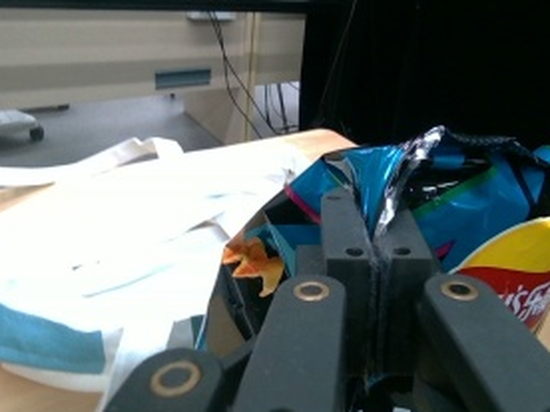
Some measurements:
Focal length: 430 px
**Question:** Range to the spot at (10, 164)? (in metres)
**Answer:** around 1.695 m

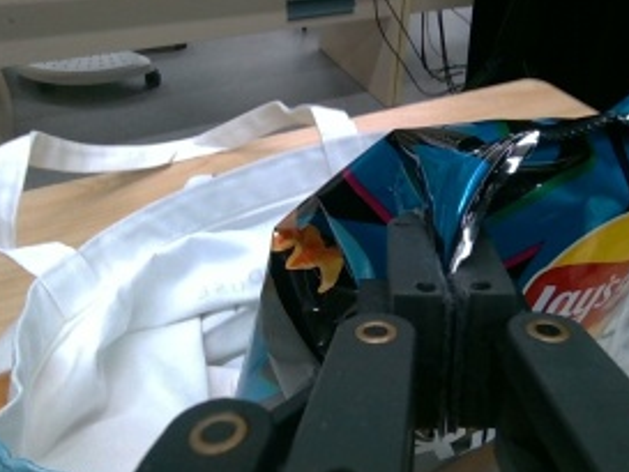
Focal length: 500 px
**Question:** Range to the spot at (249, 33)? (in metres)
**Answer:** around 1.382 m

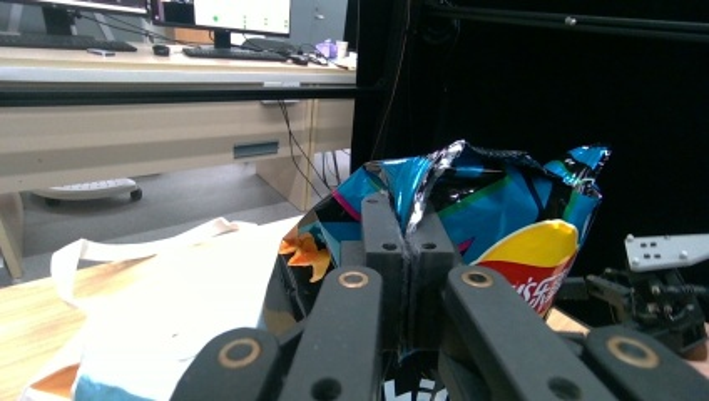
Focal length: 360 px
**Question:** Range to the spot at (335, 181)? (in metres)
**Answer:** around 2.032 m

